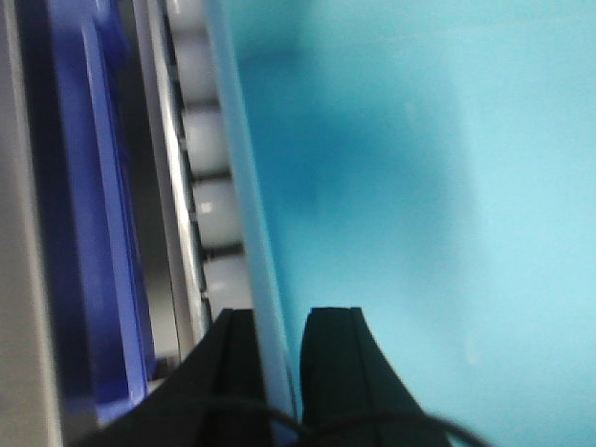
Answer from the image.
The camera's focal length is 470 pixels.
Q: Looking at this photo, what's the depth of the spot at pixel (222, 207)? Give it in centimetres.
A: It's 21.7 centimetres away.
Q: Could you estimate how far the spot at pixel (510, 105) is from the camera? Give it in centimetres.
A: Somewhere near 21.0 centimetres.
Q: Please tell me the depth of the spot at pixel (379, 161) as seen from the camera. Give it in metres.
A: The depth is 0.205 metres.
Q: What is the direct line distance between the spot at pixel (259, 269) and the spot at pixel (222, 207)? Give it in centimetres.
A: Around 12.2 centimetres.
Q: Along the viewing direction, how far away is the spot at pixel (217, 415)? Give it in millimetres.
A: It's roughly 74 millimetres from the lens.
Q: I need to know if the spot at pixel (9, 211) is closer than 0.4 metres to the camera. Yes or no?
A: Yes.
